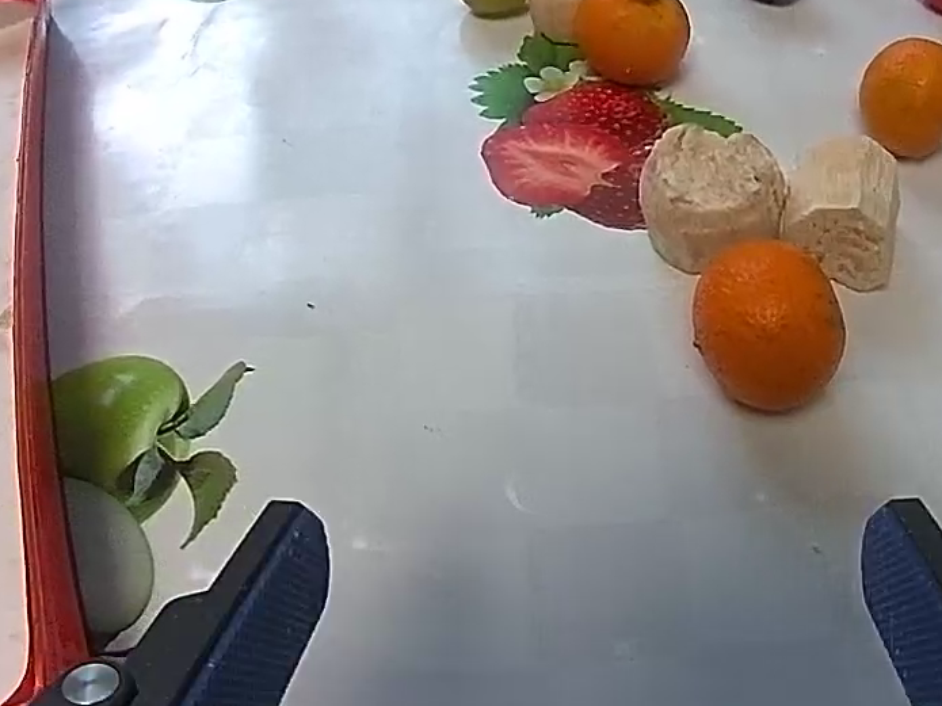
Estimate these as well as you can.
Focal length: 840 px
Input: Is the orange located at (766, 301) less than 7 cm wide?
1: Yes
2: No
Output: 1
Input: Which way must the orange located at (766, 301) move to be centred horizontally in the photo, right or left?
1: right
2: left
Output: 2
